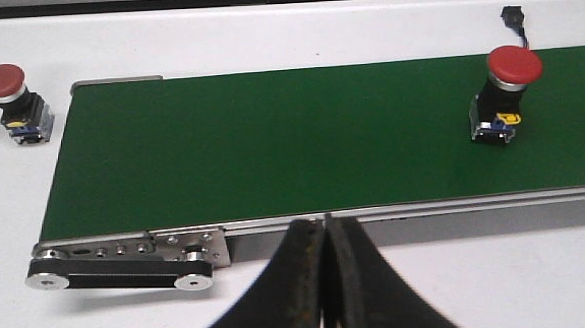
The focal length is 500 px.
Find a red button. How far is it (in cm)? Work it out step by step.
Position in the image: (516, 65)
Edge pixels: (488, 65), (541, 65)
Size in pixels = 541 - 488 = 53 px
Physical size: about 3.6 cm
Distance from the camera = focal length * physical size / size in pixels = 500 * 3.6 / 53 = 34.0 cm
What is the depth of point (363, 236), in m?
0.10
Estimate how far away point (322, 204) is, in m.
0.37
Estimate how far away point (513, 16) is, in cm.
59.0
